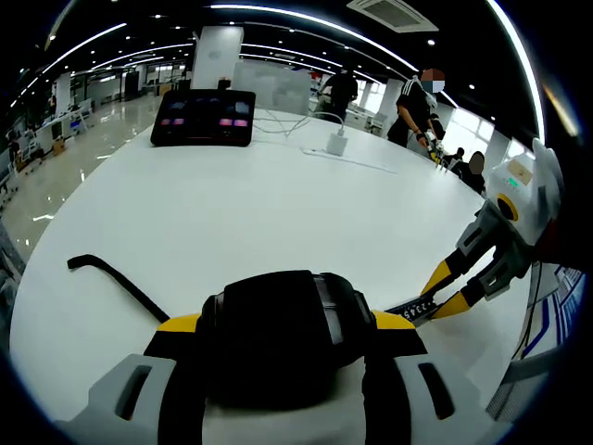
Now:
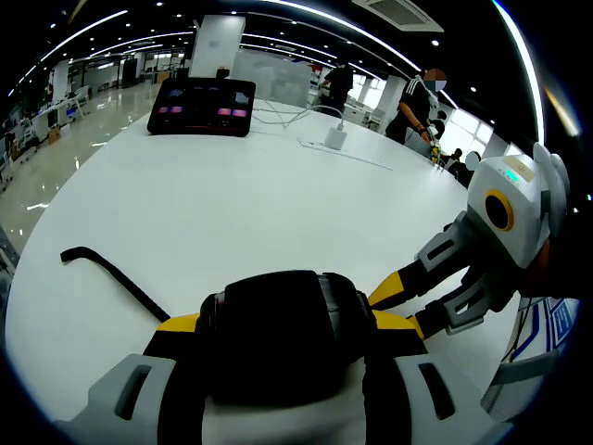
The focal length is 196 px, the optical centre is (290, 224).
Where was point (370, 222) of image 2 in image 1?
[373, 225]
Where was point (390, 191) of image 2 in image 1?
[393, 194]
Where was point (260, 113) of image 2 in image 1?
[262, 122]
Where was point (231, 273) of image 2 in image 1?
[233, 276]
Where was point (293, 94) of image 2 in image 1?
[294, 102]
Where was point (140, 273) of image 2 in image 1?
[145, 279]
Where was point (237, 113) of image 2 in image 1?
[238, 123]
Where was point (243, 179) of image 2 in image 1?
[245, 188]
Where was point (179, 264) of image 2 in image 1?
[183, 271]
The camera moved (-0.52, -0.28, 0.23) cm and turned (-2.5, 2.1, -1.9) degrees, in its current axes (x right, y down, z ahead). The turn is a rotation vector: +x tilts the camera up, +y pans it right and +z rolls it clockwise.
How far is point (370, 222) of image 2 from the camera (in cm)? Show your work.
In image 1: (373, 225)
Lens distortion: small
With the camera's turn undone = (373, 225) rotated by (2.5, -2.1, 1.9) degrees = (365, 219)
Parallax in x = 365 - 370 = -5 px, too small to triangulate
Depth ~ 27.6 cm
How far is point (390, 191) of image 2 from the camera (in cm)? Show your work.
In image 1: (393, 194)
Lens distortion: too large to triangulate
Depth ~ 38.9 cm
